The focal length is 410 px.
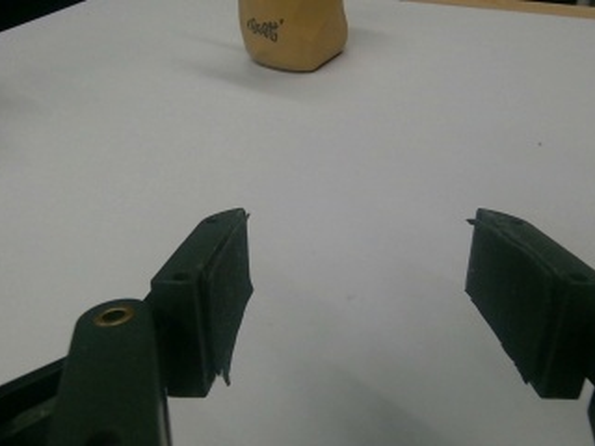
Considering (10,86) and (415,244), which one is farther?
(10,86)

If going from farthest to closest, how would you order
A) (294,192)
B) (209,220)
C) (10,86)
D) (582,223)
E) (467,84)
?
(10,86) → (467,84) → (294,192) → (582,223) → (209,220)

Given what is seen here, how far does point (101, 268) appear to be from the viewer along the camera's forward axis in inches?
7.72

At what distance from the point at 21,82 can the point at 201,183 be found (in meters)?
0.261

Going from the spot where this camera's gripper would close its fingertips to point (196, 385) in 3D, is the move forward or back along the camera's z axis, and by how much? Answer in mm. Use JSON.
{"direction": "back", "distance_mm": 36}

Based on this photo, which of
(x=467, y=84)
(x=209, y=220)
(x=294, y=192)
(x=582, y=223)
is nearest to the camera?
(x=209, y=220)

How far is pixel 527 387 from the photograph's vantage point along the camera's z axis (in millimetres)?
125

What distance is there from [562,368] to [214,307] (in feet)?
0.209

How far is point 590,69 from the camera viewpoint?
0.837 feet

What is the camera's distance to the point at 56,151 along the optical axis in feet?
0.919

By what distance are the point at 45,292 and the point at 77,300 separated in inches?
0.74

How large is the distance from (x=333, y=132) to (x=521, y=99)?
11.9 centimetres

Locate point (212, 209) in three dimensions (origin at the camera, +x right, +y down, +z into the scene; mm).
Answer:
(-43, -7, 214)

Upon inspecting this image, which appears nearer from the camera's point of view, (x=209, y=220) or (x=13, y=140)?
(x=209, y=220)

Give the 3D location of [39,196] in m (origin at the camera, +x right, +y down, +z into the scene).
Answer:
(-0.150, -0.016, 0.245)

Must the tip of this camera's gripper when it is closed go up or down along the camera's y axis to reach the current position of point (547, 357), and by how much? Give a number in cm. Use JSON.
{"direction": "down", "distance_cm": 1.8}

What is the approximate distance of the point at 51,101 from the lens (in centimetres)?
33.9

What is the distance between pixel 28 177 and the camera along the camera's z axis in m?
0.262

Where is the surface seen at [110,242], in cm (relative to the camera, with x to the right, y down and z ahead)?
(-9.3, 1.0, 20.8)

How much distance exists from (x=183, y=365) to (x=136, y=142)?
0.758 feet

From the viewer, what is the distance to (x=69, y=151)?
0.278 meters

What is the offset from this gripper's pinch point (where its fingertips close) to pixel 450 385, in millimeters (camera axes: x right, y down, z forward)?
(34, 48, 19)

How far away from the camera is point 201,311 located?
0.241 feet

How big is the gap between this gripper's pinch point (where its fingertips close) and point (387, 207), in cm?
8.8

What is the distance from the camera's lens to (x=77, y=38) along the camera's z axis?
17.50 inches

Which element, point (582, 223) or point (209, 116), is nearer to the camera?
point (582, 223)

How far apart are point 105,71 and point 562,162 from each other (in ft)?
1.199
